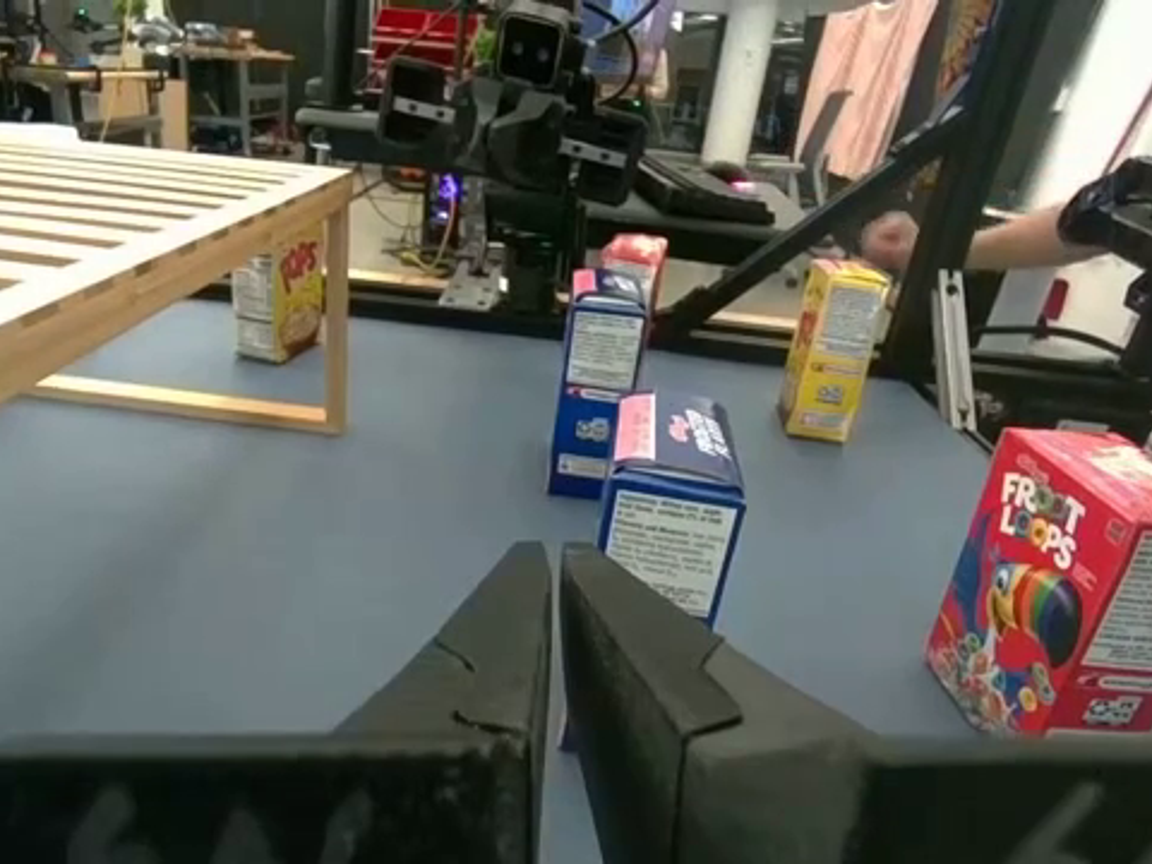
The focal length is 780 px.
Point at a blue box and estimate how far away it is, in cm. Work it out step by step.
Position in the image: (608, 310)
Edges: (585, 495), (614, 271)
Apparent size = √((614 - 585)² + (495 - 271)²) = 226 px
Real size ≈ 13.2 cm
Depth = focal length × real size / apparent size = 780 × 13.2 / 226 = 45.6 cm
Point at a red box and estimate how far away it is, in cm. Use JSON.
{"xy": [1105, 550], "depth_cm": 26.0}
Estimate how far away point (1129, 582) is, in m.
0.256
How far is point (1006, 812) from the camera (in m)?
0.036
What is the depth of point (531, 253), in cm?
72.5
